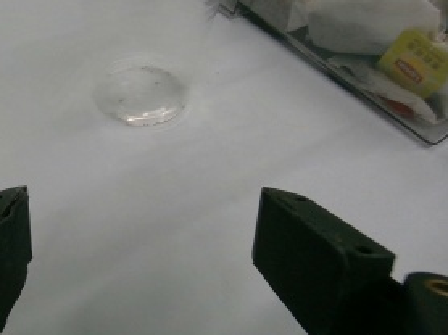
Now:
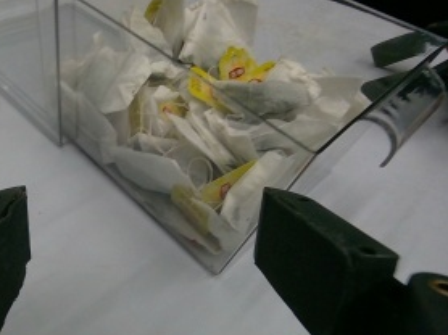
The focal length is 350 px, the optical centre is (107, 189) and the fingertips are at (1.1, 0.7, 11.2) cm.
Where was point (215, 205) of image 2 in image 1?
out of view
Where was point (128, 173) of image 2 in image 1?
[324, 35]
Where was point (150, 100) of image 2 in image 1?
out of view
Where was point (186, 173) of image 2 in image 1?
[436, 6]
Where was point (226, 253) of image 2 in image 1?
out of view
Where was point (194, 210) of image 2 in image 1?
[426, 61]
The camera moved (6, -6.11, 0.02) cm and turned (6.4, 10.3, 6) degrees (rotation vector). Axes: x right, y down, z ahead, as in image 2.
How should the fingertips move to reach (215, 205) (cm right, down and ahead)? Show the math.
Match in image 1: out of view, so can't triangulate
Depth by eye ≈ 17.1 cm
Right of the camera = (x − centre x) × depth / focal length = (215 − 107) × 17.1 / 350 = 5.3 cm
Down from the camera = (y − centre y) × depth / focal length = (205 − 189) × 17.1 / 350 = 0.8 cm
From the fingertips = (right, down, depth) − fingertips = (5.3, 0.8, 17.1) − (1.1, 0.7, 11.2) = (4.2, 0.1, 5.9) cm
Between the fingers? no
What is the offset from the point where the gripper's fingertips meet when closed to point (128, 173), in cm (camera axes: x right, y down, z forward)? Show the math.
Match in image 1: (324, 35)
Lens distortion: small
Corrected for the turn = (324, 35) rotated by (-6.4, -10.3, -6) degrees = (225, 74)
Disparity in y = 74 − 173 = -99 px
Pixels from centre = 74 − 189 = -115 px
Depth = (focal length × move down − pixels from centre × move ahead) / disparity = (350 × (-6.11) − (-115) × 0.02) / (-99) = (-2138.5 − (-2.3)) / (-99) = -2136.2 / (-99) = 21.6 cm
Right of the camera = (x − centre x) × depth / focal length = (128 − 107) × 21.6 / 350 = 1.3 cm
Down from the camera = (y − centre y) × depth / focal length = (173 − 189) × 21.6 / 350 = -1.0 cm
From the fingertips = (right, down, depth) − fingertips = (1.3, -1.0, 21.6) − (1.1, 0.7, 11.2) = (0.2, -1.7, 10.4) cm
Between the fingers? no
